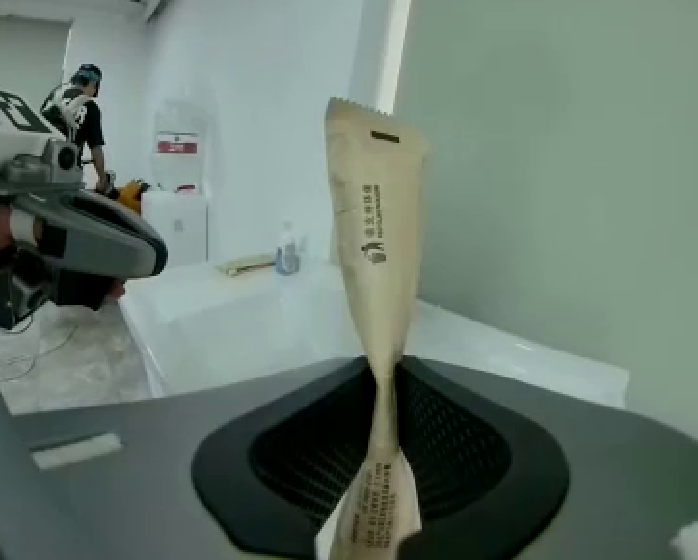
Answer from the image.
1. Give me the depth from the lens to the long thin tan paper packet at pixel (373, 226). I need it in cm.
10.7cm
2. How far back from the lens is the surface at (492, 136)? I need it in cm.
57.8cm
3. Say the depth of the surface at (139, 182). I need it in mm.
2791mm
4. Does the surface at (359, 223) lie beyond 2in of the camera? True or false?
true
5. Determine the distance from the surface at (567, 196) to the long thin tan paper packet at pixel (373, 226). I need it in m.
0.623m
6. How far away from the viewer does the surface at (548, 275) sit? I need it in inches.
22.7in
